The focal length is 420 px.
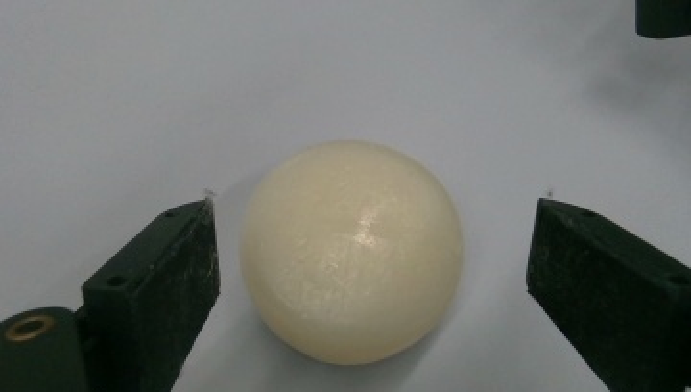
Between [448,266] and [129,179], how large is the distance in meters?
0.122

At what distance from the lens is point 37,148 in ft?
0.531

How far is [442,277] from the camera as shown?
11.6 cm

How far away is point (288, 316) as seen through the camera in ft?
0.361

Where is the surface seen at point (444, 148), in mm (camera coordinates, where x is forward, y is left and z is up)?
(177, -41, 20)

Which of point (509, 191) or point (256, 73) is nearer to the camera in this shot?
point (509, 191)

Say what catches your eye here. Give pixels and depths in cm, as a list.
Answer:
- ball (352, 252): 11.2 cm

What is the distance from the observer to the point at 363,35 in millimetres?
208

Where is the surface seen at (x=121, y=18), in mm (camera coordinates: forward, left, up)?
(202, 111, 88)

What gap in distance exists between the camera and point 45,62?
0.606ft

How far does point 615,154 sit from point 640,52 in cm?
7.3

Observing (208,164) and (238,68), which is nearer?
(208,164)

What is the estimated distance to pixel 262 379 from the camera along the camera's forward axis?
12.7 cm

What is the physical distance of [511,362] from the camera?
13.6cm

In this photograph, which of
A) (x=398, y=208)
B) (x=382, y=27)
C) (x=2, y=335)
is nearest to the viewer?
(x=2, y=335)

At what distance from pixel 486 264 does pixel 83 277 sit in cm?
14.1

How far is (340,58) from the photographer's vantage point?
0.652 feet

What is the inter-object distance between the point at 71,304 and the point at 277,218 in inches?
3.11
